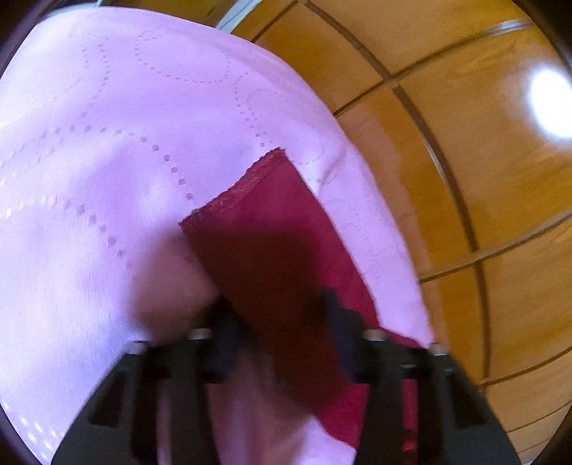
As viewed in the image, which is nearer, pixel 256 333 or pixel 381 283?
pixel 256 333

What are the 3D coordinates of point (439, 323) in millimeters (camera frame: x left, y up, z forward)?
(-330, -182, 369)

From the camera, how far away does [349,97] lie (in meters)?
0.36

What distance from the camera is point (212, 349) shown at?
0.07 meters

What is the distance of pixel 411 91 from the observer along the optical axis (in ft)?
0.93

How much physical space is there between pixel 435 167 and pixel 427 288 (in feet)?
0.77

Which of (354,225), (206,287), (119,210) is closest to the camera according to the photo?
(119,210)

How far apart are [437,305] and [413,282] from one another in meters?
0.15

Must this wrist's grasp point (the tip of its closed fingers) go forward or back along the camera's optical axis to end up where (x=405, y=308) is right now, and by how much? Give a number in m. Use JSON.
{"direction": "forward", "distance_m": 0.129}

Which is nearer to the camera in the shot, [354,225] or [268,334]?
[268,334]

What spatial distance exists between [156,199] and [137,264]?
0.03 meters

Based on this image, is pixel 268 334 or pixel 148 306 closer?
pixel 148 306

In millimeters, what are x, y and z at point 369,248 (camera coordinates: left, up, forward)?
(-89, -9, 227)

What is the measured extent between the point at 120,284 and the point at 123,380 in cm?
3.7

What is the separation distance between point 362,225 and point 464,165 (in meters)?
0.26

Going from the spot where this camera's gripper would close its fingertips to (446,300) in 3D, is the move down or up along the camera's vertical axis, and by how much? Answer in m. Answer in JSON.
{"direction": "down", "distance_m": 0.089}

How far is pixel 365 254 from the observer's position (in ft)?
0.72

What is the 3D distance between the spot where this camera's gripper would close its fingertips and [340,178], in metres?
0.15

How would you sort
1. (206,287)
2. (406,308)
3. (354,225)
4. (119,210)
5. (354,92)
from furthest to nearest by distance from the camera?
(354,92)
(406,308)
(354,225)
(206,287)
(119,210)

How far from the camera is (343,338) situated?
0.08 meters

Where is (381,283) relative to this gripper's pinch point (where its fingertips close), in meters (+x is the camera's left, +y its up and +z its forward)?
(-0.106, -0.014, 0.097)

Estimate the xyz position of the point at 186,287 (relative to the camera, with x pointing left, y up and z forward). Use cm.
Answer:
(4.3, -2.0, 8.6)

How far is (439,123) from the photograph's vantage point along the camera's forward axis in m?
0.28

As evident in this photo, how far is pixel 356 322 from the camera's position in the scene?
0.09 m

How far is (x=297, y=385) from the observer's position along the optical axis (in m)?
0.10

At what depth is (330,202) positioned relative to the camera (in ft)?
0.64

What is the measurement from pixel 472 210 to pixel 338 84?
0.35 metres
